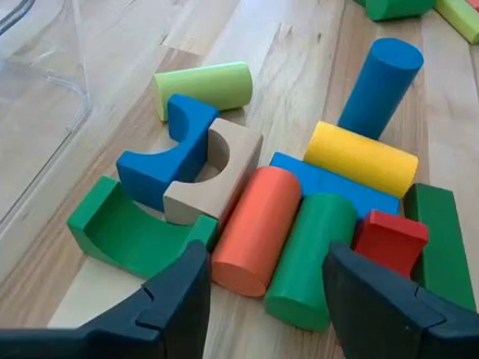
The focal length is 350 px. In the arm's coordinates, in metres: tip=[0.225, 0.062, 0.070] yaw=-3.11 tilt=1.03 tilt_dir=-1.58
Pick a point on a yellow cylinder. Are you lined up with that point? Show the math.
Yellow cylinder: pixel (358, 158)
Spot straight below the gripper: (245, 329)
Offset right in the image ≈ 0.064 m
Offset up in the image ≈ 0.089 m
Image right, in the arm's axes = (cos(yaw), sin(yaw)) = (cos(-3.11), sin(-3.11)) = (-1.000, -0.032)
Image up, in the arm's axes = (-sin(yaw), cos(yaw)) = (0.032, -1.000)
Move = offset right × image right + offset up × image up = 0.064 × (-1.000, -0.032) + 0.089 × (0.032, -1.000) = (-0.061, -0.091) m
Target = tip + move = (0.225, 0.062) + (-0.061, -0.091) = (0.164, -0.029) m
Distance to move = √((-0.061)² + (-0.091)²) = 0.110 m
Lined up (within 0.02 m)? 0.110 ≥ 0.02, so no
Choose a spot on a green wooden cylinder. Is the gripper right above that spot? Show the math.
Green wooden cylinder: pixel (328, 213)
Spot straight below the gripper: (245, 329)
Offset right in the image ≈ 0.036 m
Offset up in the image ≈ 0.045 m
Image right, in the arm's axes = (cos(yaw), sin(yaw)) = (cos(-3.11), sin(-3.11)) = (-1.000, -0.032)
Image up, in the arm's axes = (-sin(yaw), cos(yaw)) = (0.032, -1.000)
Move = offset right × image right + offset up × image up = 0.036 × (-1.000, -0.032) + 0.045 × (0.032, -1.000) = (-0.035, -0.046) m
Target = tip + move = (0.225, 0.062) + (-0.035, -0.046) = (0.190, 0.016) m
Distance to move = √((-0.035)² + (-0.046)²) = 0.058 m
Lined up (within 0.02 m)? 0.058 ≥ 0.02, so no
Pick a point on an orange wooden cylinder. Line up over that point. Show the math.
Orange wooden cylinder: pixel (255, 234)
Spot straight below the gripper: (245, 329)
Offset right in the image ≈ 0.002 m
Offset up in the image ≈ 0.031 m
Image right, in the arm's axes = (cos(yaw), sin(yaw)) = (cos(-3.11), sin(-3.11)) = (-1.000, -0.032)
Image up, in the arm's axes = (-sin(yaw), cos(yaw)) = (0.032, -1.000)
Move = offset right × image right + offset up × image up = 0.002 × (-1.000, -0.032) + 0.031 × (0.032, -1.000) = (-0.001, -0.031) m
Target = tip + move = (0.225, 0.062) + (-0.001, -0.031) = (0.224, 0.031) m
Distance to move = √((-0.001)² + (-0.031)²) = 0.031 m
Lined up before moving (within 0.02 m)? 0.031 ≥ 0.02, so no
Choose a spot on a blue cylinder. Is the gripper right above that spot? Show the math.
Blue cylinder: pixel (393, 64)
Spot straight below the gripper: (245, 329)
Offset right in the image ≈ 0.076 m
Offset up in the image ≈ 0.121 m
Image right, in the arm's axes = (cos(yaw), sin(yaw)) = (cos(-3.11), sin(-3.11)) = (-1.000, -0.032)
Image up, in the arm's axes = (-sin(yaw), cos(yaw)) = (0.032, -1.000)
Move = offset right × image right + offset up × image up = 0.076 × (-1.000, -0.032) + 0.121 × (0.032, -1.000) = (-0.072, -0.123) m
Target = tip + move = (0.225, 0.062) + (-0.072, -0.123) = (0.153, -0.061) m
Distance to move = √((-0.072)² + (-0.123)²) = 0.143 m
Lined up (within 0.02 m)? 0.143 ≥ 0.02, so no
